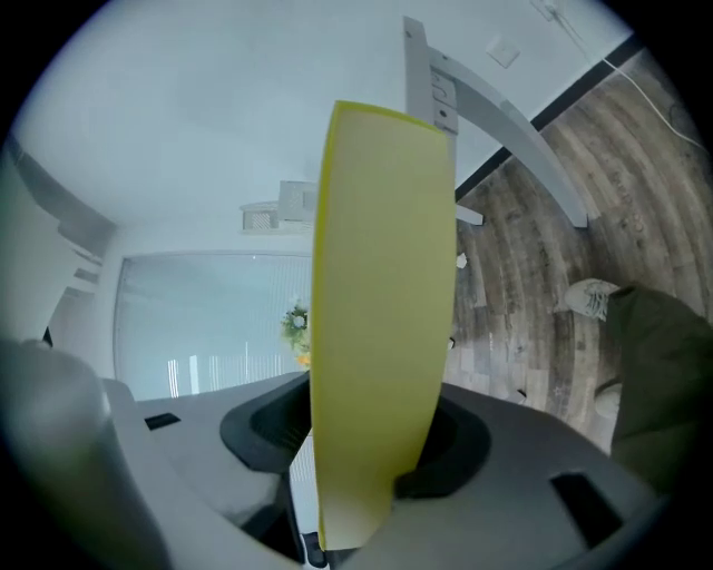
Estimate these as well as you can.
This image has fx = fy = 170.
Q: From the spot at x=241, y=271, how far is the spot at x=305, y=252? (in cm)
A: 41.2 cm.
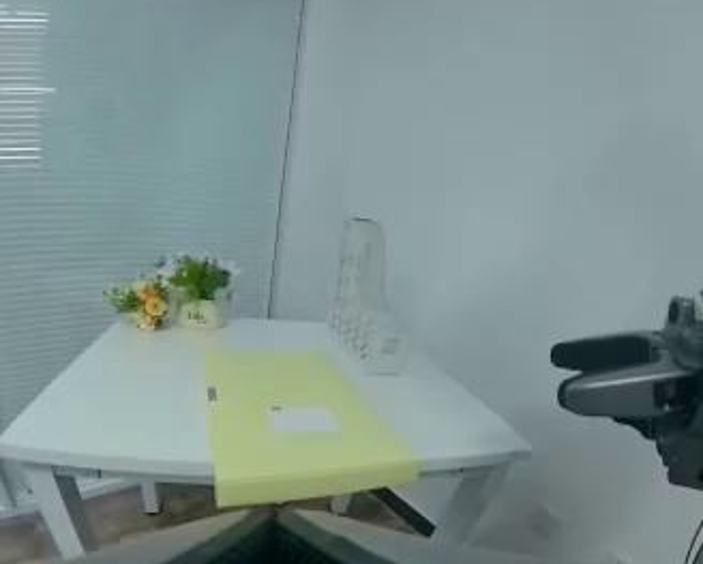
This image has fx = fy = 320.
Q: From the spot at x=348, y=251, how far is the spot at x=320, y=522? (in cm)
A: 75.7 cm.
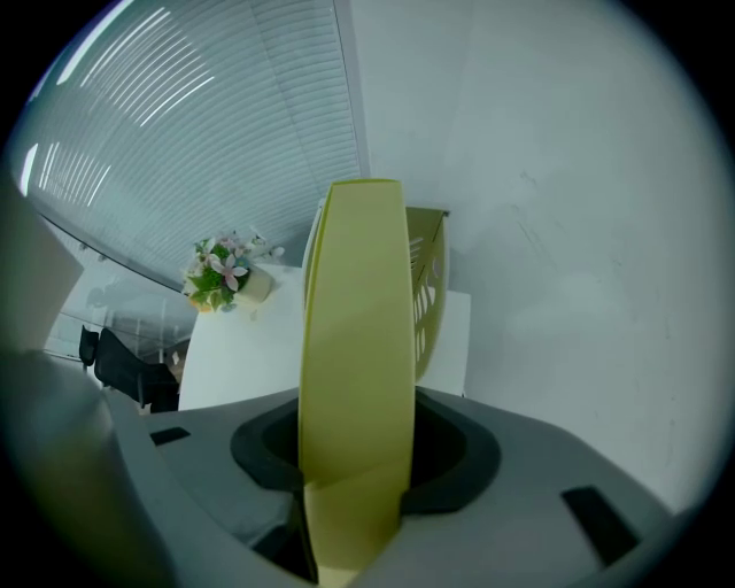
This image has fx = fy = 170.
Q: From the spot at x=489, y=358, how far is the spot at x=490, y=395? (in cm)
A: 19.2 cm.
